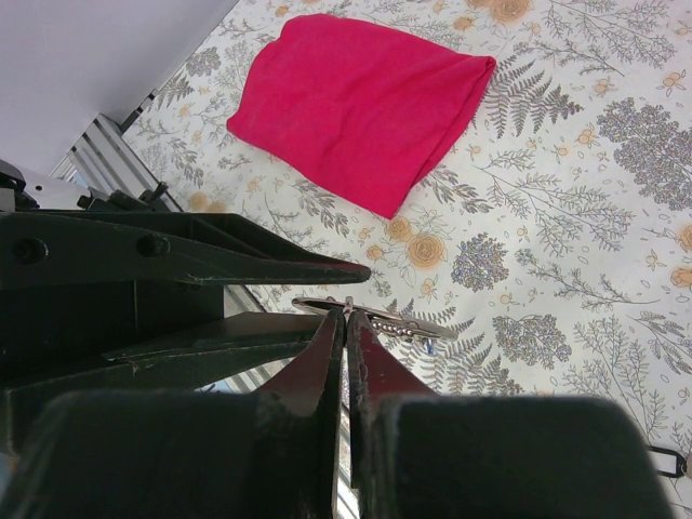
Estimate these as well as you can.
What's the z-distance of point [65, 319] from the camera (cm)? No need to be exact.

around 14 cm

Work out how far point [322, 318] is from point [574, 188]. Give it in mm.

around 359 mm

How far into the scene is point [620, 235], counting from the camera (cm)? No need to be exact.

around 40 cm

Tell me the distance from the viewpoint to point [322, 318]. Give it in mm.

around 181 mm

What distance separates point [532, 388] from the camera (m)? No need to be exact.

around 0.40 m

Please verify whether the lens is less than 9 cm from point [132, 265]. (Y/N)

N

